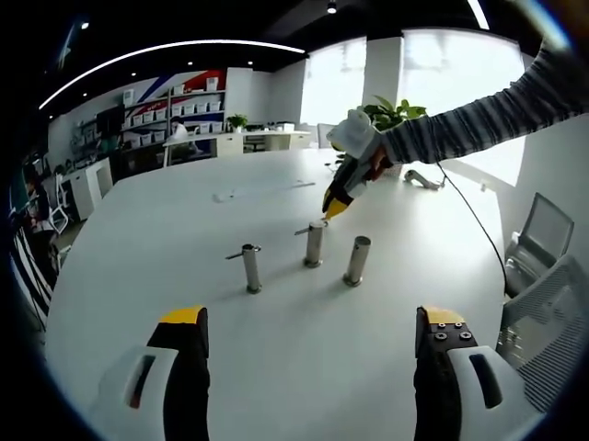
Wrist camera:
depth of the point at x=284, y=142
A) 1.266 m B) 3.121 m C) 1.987 m
Answer:
B
Quick one: the point at x=173, y=292 or the point at x=305, y=261, which is farther out from the camera?
A) the point at x=173, y=292 B) the point at x=305, y=261
Answer:
B
From the camera, how far is the point at x=275, y=306?
A) 0.291 m B) 0.420 m C) 0.202 m D) 0.606 m
Answer:
C
Say the depth of the point at x=190, y=208.
A) 0.390 m B) 0.275 m
Answer:
A
Depth reading at the point at x=227, y=379?
A) 0.119 m B) 0.082 m
Answer:
A
